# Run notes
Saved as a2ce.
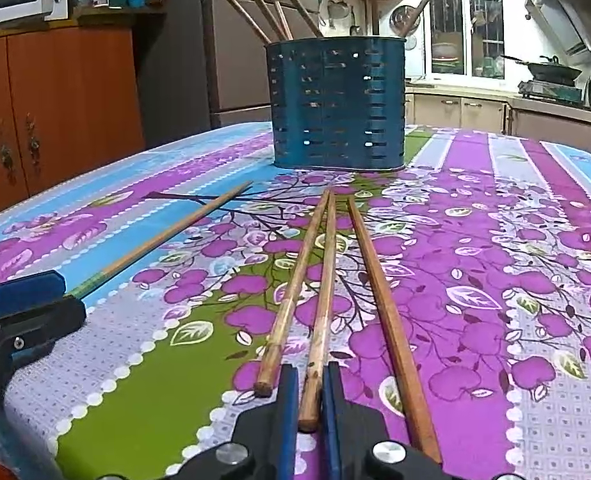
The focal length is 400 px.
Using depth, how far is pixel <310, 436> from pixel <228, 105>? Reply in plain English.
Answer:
Just about 1.067 meters.
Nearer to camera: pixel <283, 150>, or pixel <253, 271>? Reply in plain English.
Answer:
Pretty sure it's pixel <253, 271>.
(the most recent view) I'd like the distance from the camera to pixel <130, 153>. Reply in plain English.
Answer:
Estimated at 1.100 meters.
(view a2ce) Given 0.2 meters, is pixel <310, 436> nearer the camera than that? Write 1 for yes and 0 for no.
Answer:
1
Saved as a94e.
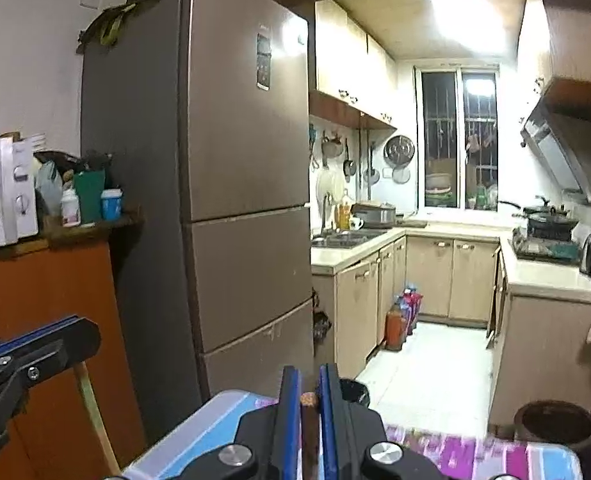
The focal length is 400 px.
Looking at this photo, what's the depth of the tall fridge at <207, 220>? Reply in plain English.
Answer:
The camera is 0.977 meters from the tall fridge at <207, 220>.
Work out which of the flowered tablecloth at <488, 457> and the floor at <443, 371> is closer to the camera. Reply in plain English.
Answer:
I'd say the flowered tablecloth.
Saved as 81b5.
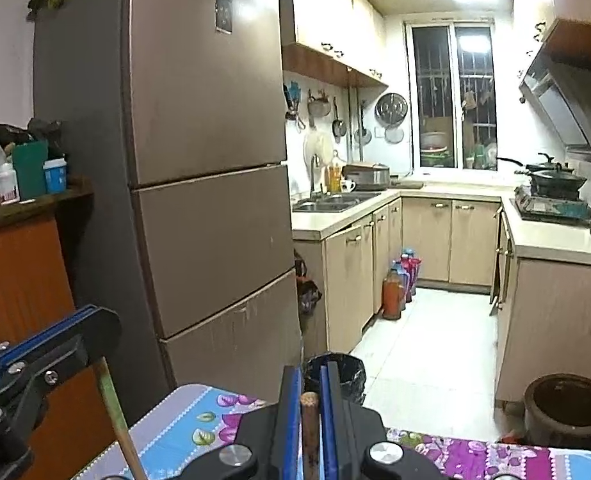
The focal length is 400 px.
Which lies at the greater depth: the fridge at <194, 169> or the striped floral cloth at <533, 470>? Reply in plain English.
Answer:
The fridge is deeper.
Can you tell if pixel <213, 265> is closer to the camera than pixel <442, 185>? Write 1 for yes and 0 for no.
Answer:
1
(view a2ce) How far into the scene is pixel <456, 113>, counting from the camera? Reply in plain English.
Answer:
Close to 2.856 meters.
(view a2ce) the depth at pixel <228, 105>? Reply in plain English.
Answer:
Around 1.060 meters.
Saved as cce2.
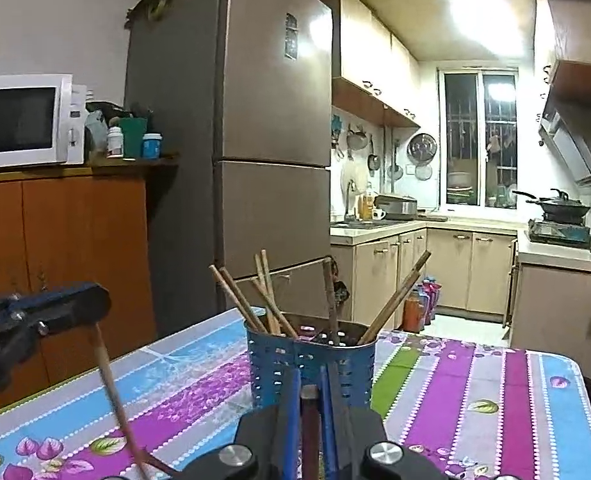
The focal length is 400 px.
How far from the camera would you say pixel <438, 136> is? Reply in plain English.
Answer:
Somewhere near 3.468 meters.
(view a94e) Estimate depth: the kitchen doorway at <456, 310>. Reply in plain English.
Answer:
Looks like 2.980 meters.
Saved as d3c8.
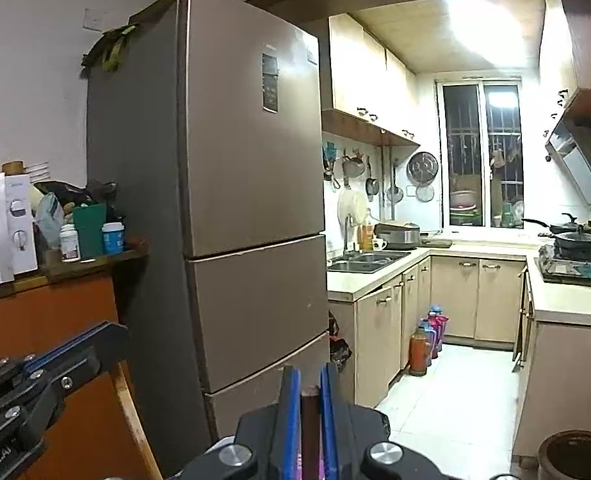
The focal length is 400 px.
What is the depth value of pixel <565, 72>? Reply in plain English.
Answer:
It's 1.317 meters away.
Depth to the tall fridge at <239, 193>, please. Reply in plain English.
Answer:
Roughly 0.993 meters.
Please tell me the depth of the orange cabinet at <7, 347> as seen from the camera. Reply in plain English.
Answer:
The depth is 0.702 meters.
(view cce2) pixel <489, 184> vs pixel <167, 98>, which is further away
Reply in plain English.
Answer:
It would be pixel <489, 184>.
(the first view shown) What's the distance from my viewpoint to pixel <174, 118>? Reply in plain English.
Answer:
Roughly 1.141 meters from the viewpoint.
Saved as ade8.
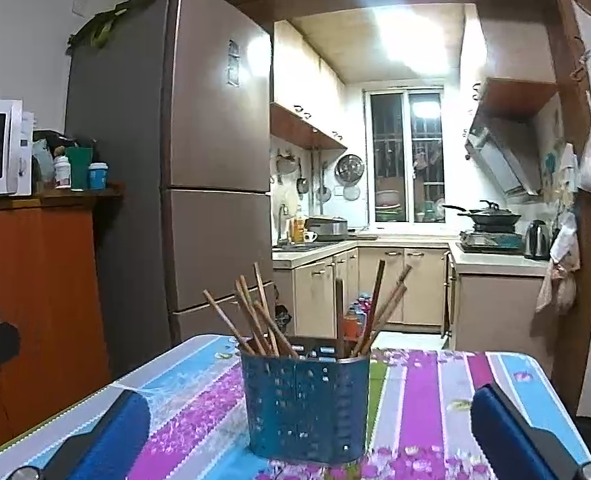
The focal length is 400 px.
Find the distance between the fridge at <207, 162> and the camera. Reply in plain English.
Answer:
Roughly 1.175 meters.
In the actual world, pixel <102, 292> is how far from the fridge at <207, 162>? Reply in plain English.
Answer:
Best guess: 0.557 meters.
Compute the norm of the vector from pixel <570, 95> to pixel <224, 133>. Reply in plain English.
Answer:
Roughly 1.418 meters in a straight line.
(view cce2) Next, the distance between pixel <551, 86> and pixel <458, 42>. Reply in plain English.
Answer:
~1.419 meters
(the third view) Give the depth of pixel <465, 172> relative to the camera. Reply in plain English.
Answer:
Looks like 3.121 meters.
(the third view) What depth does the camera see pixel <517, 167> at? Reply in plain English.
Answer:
About 2.769 meters from the camera.
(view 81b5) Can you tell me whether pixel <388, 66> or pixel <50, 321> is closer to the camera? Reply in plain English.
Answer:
That would be pixel <50, 321>.
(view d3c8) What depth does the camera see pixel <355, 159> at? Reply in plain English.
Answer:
It's 2.989 meters away.
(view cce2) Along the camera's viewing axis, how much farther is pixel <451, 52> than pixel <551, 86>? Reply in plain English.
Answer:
Around 1.381 meters, I think.
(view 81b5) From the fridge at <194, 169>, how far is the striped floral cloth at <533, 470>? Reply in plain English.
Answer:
Roughly 0.890 meters in a straight line.
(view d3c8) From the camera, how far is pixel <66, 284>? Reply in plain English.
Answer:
About 0.854 meters.
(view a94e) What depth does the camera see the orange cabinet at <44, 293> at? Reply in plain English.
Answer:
I'd estimate 0.821 meters.
